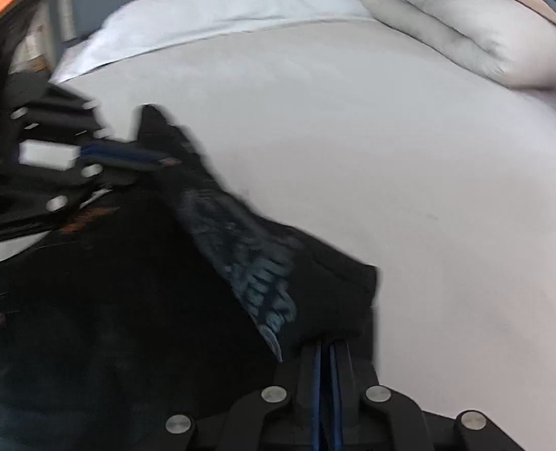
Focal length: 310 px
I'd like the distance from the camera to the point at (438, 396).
Maybe 17.3 cm.
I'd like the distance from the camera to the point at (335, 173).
Maybe 32.7 cm.
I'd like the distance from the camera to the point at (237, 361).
Maybe 17.6 cm.
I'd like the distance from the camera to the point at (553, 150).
Maybe 38.6 cm.
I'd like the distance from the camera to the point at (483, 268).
Maybe 24.0 cm.
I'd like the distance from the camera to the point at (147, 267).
Maybe 22.0 cm.
